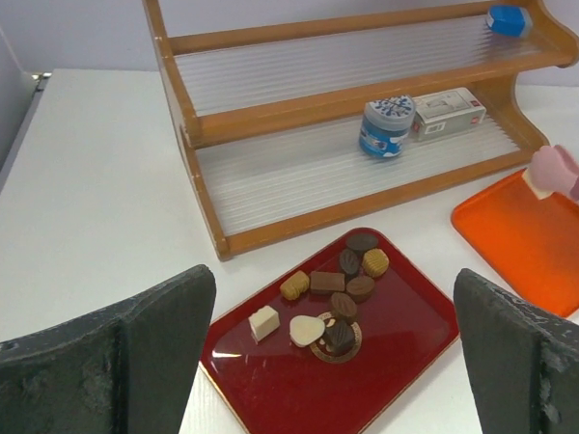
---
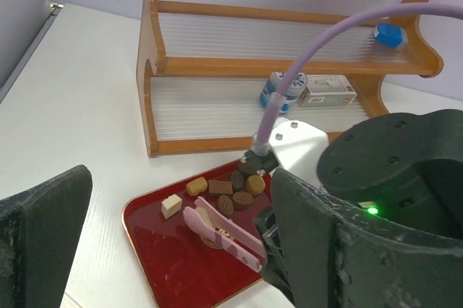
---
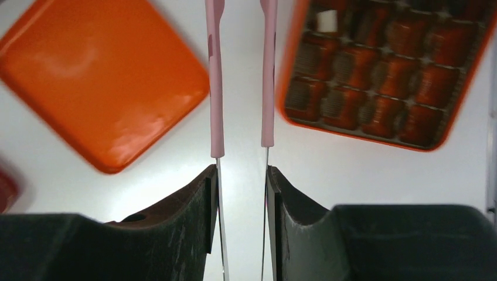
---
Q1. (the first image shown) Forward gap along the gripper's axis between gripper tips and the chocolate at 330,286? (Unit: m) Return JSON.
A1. {"estimate_m": 0.149}

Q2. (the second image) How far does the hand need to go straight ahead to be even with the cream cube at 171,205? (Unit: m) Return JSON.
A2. {"estimate_m": 0.116}

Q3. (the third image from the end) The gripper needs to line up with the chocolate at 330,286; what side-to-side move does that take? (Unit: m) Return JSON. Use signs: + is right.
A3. {"right_m": -0.015}

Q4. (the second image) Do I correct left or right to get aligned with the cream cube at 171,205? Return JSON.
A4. {"estimate": "left"}

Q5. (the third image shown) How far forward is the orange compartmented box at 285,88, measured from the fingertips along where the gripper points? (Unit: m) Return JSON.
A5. {"estimate_m": 0.120}

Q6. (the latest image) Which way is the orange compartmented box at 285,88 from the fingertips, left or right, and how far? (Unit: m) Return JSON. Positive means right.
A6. {"right_m": 0.038}

